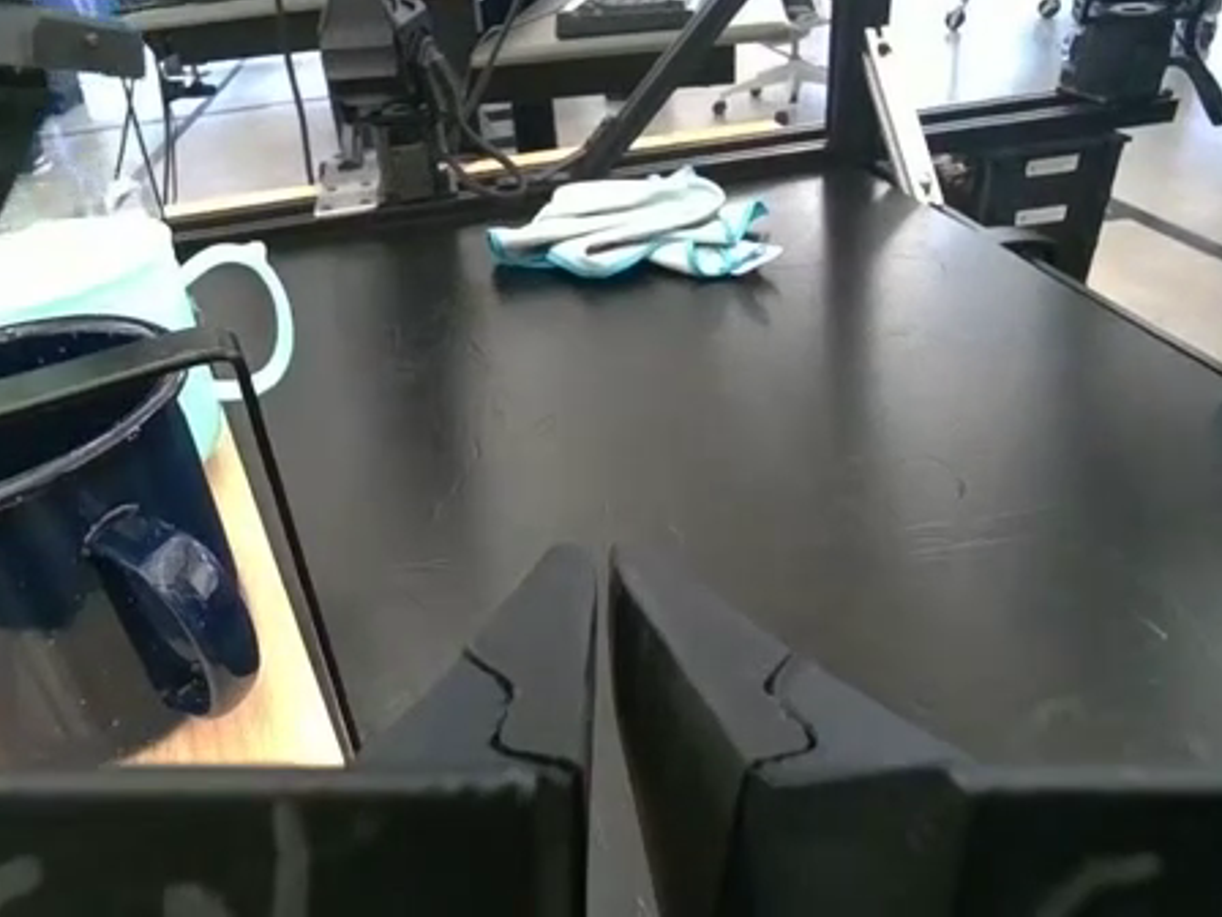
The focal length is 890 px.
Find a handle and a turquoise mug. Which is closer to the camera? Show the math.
Handle: pixel (189, 618), depth ≈ 17.3 cm
Turquoise mug: pixel (80, 266), depth ≈ 28.4 cm
Comparison: 17.3 < 28.4
Answer: handle
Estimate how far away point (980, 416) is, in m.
0.393
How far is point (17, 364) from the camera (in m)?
0.253
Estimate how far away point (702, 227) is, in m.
0.589
